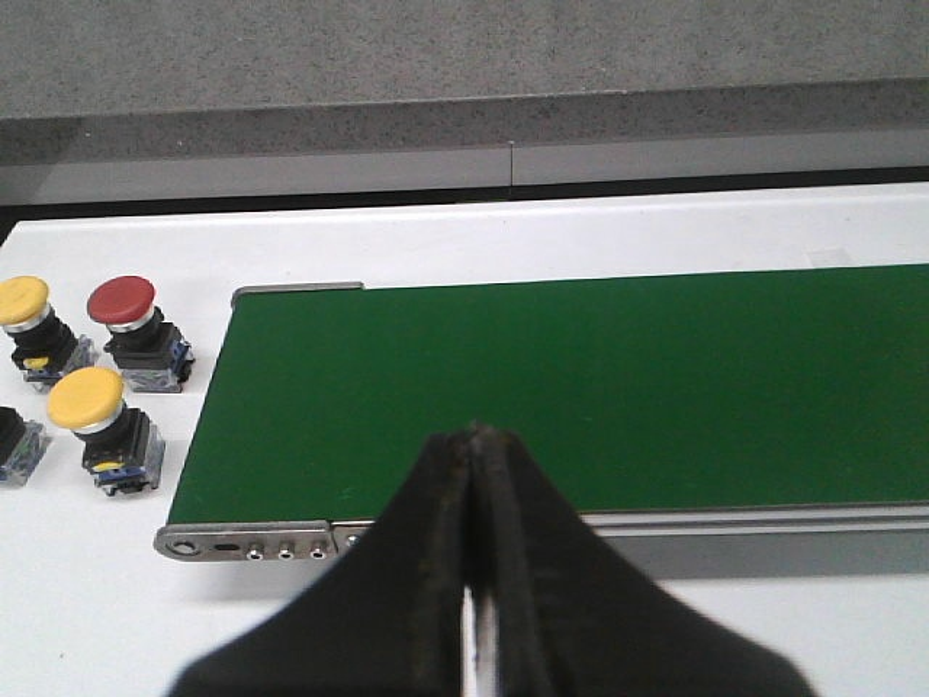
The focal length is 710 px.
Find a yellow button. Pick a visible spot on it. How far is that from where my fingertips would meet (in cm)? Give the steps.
Where the fingertips would meet: pixel (463, 522), depth ≈ 11.6 cm
Yellow button: pixel (84, 398), depth ≈ 36.9 cm
Ahead = object depth - fingertip depth = 36.9 - 11.6 = 25.3 cm
Right of the fingertips ≈ -19.4 cm
Down from the fingertips ≈ 0.8 cm
Distance = √(ahead² + right² + down²) = √(25.3² + (-19.4)² + 0.8²) = 31.9 cm
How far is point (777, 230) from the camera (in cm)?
54.4
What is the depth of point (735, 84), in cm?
50.8
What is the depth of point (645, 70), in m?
0.527
